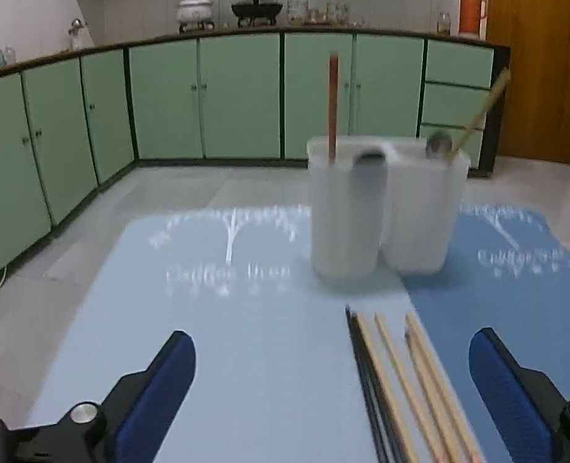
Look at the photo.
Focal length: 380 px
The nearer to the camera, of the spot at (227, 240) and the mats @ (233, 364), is the mats @ (233, 364).
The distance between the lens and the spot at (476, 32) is 170.0 centimeters.
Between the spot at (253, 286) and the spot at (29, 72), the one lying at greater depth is the spot at (29, 72).
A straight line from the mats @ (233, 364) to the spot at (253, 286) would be 10.0 centimeters long.
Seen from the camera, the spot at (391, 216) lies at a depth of 35.3 centimeters.
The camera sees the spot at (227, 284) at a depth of 37.3 centimeters.
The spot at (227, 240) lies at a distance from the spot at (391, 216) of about 19.2 centimeters.
